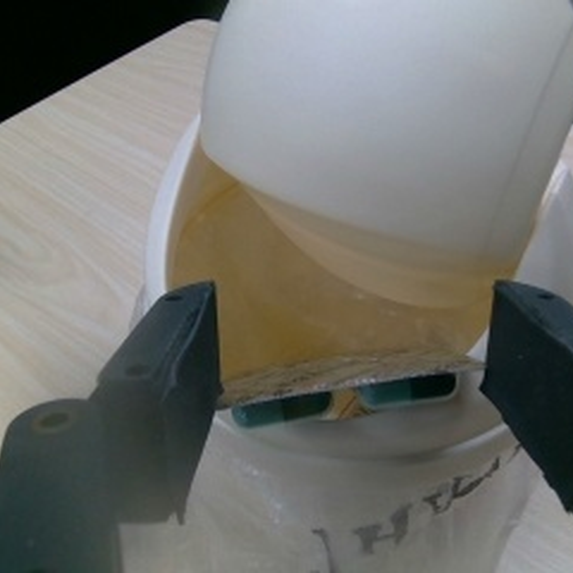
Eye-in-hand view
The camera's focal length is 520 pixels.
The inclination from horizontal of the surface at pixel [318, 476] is 76°.
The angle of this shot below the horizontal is 50°.
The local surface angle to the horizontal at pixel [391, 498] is 79°.
